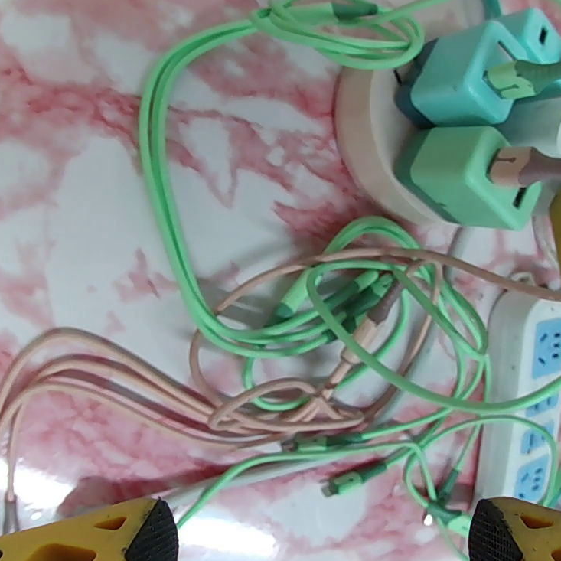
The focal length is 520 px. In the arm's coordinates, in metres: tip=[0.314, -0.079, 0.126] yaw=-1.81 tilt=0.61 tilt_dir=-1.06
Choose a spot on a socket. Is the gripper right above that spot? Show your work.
Socket: at (365, 136)
Spot straight below the gripper: (154, 366)
Error right in the image ≈ 0.083 m
Error up in the image ≈ 0.093 m
Image right, in the arm's axes = (cos(yaw), sin(yaw)) = (cos(-1.81), sin(-1.81)) = (-0.237, -0.972)
Image up, in the arm's axes = (-sin(yaw), cos(yaw)) = (0.972, -0.237)
Move = error right × image right + error up × image up = 0.083 × (-0.237, -0.972) + 0.093 × (0.972, -0.237) = (0.071, -0.103) m
Goal = tip + move = (0.314, -0.079) + (0.071, -0.103) = (0.385, -0.182) m
Length of the move = √(0.071² + (-0.103)²) = 0.125 m
Lined up (within 0.02 m)? 0.125 ≥ 0.02, so no
